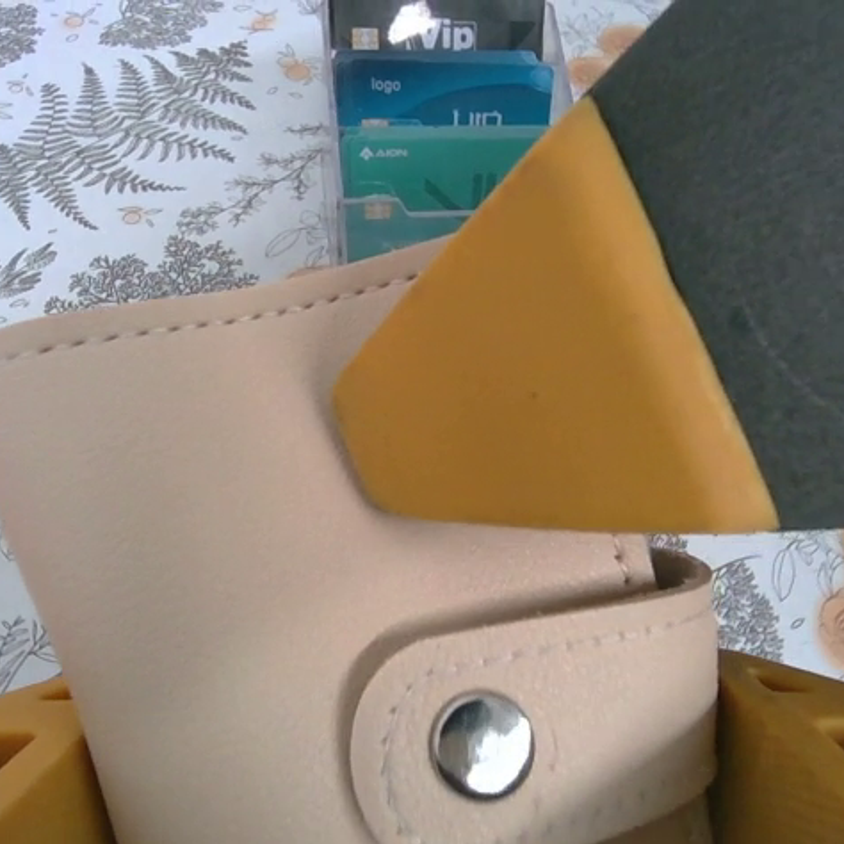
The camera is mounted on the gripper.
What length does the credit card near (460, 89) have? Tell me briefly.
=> around 90 millimetres
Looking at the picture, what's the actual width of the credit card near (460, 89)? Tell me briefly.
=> Around 26 millimetres across.
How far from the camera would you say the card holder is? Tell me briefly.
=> That's 281 millimetres.
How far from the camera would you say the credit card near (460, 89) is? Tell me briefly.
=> Looks like 287 millimetres.
